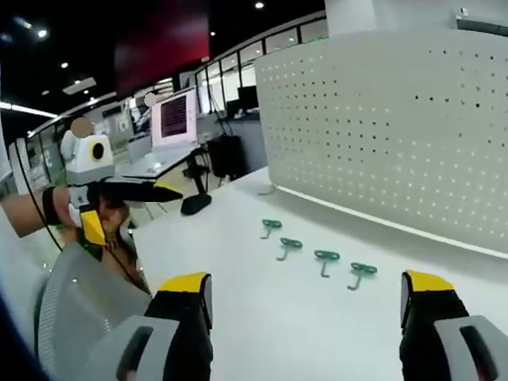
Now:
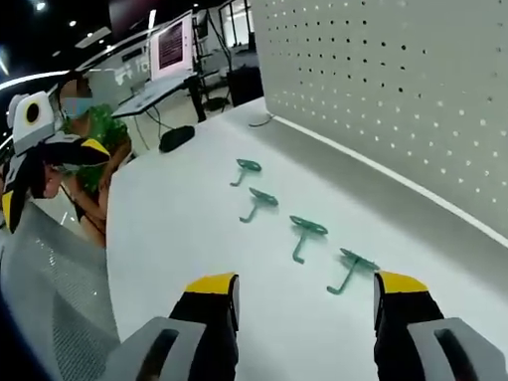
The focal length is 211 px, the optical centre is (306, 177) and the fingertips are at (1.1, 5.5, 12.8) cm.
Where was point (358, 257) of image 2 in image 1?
[364, 266]
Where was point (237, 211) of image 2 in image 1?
[272, 254]
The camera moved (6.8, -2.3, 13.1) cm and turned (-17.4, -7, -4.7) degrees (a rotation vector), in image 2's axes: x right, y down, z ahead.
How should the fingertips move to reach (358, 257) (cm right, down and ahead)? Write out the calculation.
In image 1: (364, 266)
Lens distortion: too large to triangulate
Depth by eye ~ 18.2 cm
Right of the camera ~ 4.9 cm
Down from the camera ~ 7.5 cm
From the fingertips = (right, down, depth) - fingertips = (4.9, 7.5, 18.2) - (1.1, 5.5, 12.8) = (3.8, 2.0, 5.4) cm
Would the fingertips close on that exact spot? no
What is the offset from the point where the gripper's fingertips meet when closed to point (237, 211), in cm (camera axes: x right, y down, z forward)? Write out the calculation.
In image 1: (272, 254)
Lens distortion: small
With the camera's turn undone = (272, 254) rotated by (17.4, 7, 4.7) degrees = (296, 184)
Parallax in x = 296 - 237 = 59 px
Pixels from centre = 296 - 306 = -10 px
Depth = (focal length * move right - pixels from centre * move ahead) / parallax = (211 * 6.8 - (-10) * 13.1) / 59 = (1434.8 - (-131)) / 59 = 1565.8 / 59 = 26.5 cm
Right of the camera ~ -9.1 cm
Down from the camera ~ 4.5 cm
From the fingertips = (right, down, depth) - fingertips = (-9.1, 4.5, 26.5) - (1.1, 5.5, 12.8) = (-10.2, -1.0, 13.7) cm
Would the fingertips close on that exact spot? no
